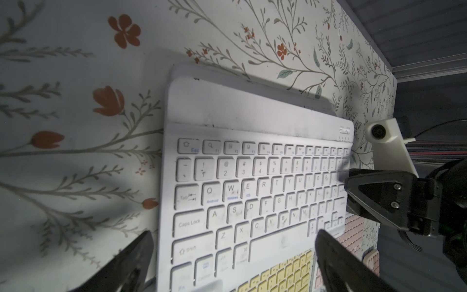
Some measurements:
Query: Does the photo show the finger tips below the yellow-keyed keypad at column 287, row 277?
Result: No.
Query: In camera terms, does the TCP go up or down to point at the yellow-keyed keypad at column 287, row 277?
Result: Down.
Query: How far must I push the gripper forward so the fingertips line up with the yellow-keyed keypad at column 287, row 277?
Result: 62mm.
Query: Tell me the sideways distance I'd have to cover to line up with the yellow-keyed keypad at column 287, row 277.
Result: 76mm to the right.
